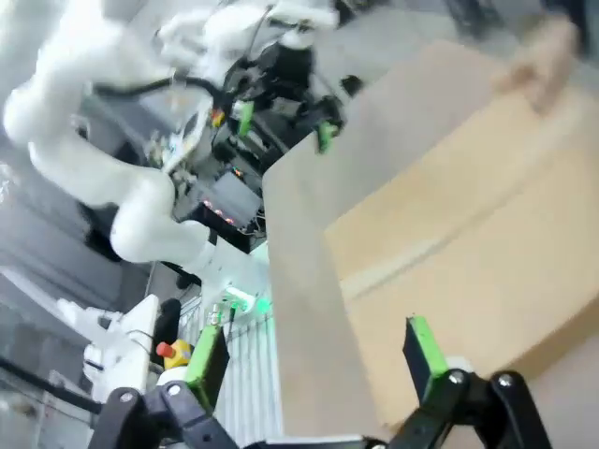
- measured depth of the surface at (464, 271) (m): 0.260
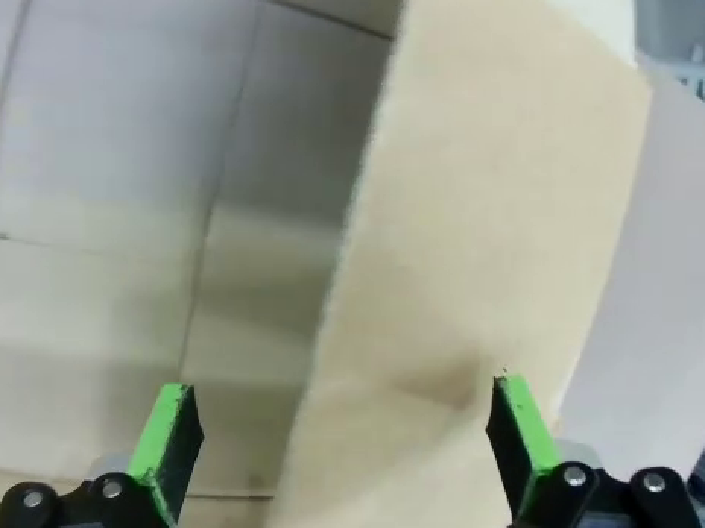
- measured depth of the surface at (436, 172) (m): 0.127
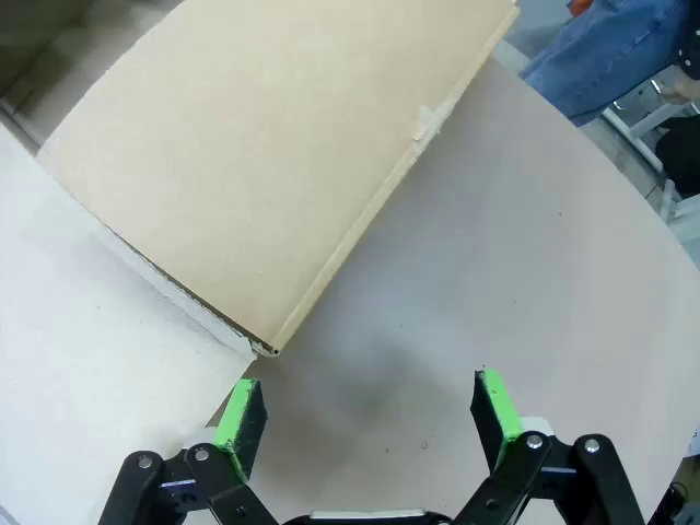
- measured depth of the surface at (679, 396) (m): 0.290
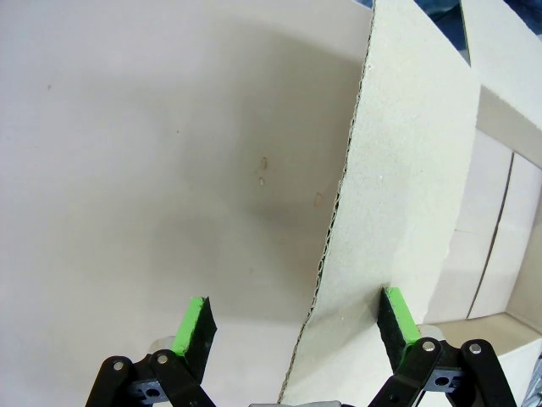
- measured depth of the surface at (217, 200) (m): 0.223
